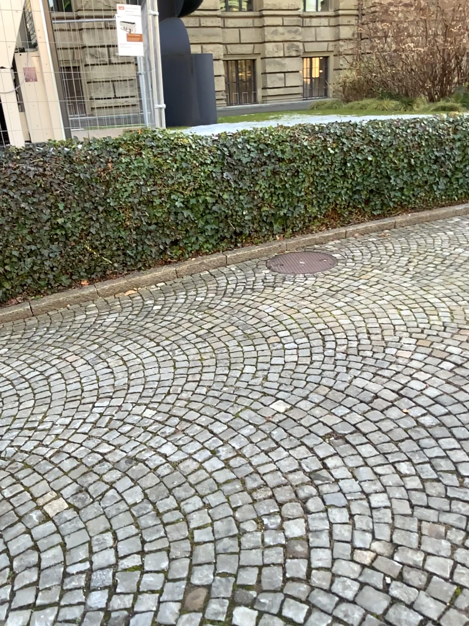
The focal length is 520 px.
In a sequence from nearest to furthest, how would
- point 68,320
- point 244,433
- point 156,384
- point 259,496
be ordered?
point 259,496 < point 244,433 < point 156,384 < point 68,320

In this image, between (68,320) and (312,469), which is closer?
(312,469)

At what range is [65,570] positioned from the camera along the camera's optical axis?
208cm

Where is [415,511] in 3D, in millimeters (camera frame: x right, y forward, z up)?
(778, 2205, -875)

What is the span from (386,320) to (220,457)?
195cm

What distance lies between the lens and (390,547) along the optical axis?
203 cm

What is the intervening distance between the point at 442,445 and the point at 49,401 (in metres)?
2.40

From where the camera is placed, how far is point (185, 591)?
1.91 m

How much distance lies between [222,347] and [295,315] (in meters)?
0.75

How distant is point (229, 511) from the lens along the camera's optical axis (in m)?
2.31

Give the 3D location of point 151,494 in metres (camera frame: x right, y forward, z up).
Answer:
(-0.39, 2.47, -0.90)

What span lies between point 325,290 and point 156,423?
2249 millimetres

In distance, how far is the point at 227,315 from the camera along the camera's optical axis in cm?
439

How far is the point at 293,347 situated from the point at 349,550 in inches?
72.6

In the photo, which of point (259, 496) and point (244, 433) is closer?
point (259, 496)

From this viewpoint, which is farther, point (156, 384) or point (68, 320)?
point (68, 320)

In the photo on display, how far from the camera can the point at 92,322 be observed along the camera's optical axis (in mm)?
4547

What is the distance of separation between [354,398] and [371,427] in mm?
301

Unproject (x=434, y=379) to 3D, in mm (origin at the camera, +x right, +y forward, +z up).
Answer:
(1247, 3193, -451)

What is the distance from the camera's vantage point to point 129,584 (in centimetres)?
197

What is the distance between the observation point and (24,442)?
2984 millimetres

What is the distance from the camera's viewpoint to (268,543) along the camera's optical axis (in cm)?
210

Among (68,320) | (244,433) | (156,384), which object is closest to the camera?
(244,433)
